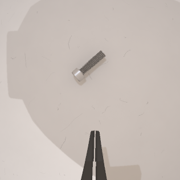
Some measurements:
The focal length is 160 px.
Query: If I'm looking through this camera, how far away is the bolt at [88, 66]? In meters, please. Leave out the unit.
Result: 0.220
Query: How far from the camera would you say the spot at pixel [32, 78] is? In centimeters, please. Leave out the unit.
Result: 23.9
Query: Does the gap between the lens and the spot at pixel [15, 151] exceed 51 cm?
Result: No.
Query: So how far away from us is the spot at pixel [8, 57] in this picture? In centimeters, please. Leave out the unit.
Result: 24.5
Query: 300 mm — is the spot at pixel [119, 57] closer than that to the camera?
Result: Yes.
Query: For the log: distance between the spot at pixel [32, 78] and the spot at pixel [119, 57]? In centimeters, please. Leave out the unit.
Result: 14.1
